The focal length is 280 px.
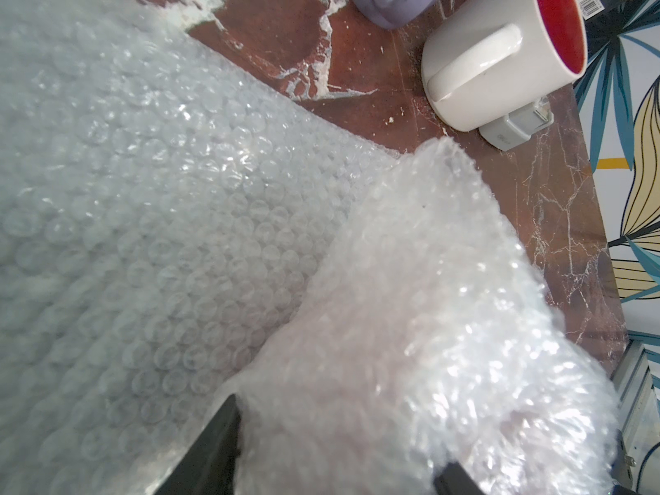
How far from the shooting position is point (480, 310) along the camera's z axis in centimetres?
6.5

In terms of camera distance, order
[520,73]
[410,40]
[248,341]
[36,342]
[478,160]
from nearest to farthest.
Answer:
[36,342] → [248,341] → [520,73] → [410,40] → [478,160]

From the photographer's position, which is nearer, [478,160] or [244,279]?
[244,279]

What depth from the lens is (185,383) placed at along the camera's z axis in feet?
0.364

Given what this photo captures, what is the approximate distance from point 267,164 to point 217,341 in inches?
3.32

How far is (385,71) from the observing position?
210mm

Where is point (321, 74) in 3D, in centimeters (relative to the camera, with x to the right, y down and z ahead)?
(-0.6, -10.3, 17.6)

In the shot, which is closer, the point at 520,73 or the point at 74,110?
the point at 74,110

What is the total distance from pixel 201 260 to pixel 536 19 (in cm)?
22.3

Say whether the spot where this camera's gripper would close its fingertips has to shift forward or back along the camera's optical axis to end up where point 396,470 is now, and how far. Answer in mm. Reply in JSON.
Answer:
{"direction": "back", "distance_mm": 43}

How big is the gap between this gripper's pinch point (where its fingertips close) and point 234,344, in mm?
48

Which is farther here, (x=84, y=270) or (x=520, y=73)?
(x=520, y=73)

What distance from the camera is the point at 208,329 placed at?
11.7cm

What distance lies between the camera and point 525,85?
0.196m

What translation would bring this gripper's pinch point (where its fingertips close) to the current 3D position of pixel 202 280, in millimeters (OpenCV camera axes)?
(-51, -37, 23)

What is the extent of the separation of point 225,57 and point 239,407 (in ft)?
0.500

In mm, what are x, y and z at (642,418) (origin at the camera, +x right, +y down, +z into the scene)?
(464, 239, 440)

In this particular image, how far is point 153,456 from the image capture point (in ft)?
0.338

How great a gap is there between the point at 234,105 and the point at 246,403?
0.416ft

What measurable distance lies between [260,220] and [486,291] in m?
0.101

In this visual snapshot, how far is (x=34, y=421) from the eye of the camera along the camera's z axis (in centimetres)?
8.5

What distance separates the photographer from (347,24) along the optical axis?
0.634 ft

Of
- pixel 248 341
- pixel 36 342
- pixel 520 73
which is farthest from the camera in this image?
pixel 520 73

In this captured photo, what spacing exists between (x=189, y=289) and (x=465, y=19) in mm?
241

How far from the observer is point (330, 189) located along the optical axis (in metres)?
0.165

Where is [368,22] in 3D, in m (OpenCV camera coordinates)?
(0.028, -0.155, 0.205)

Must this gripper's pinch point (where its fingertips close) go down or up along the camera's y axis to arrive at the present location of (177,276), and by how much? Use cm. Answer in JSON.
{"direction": "up", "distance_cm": 3.9}
